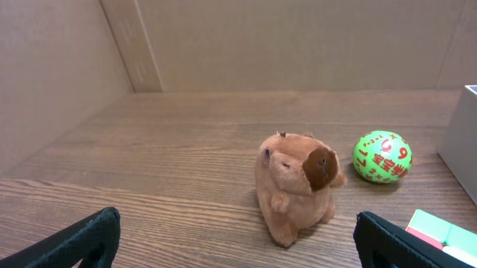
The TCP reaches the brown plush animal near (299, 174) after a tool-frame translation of 5.3 centimetres to the right, 5.2 centimetres down and 10.3 centimetres forward.
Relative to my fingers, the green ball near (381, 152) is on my right.
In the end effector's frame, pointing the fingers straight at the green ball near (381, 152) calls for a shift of 16.5 centimetres to the right and 6.8 centimetres down.
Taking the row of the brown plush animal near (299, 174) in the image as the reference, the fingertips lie below it.
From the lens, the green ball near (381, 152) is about 27.8 centimetres away.
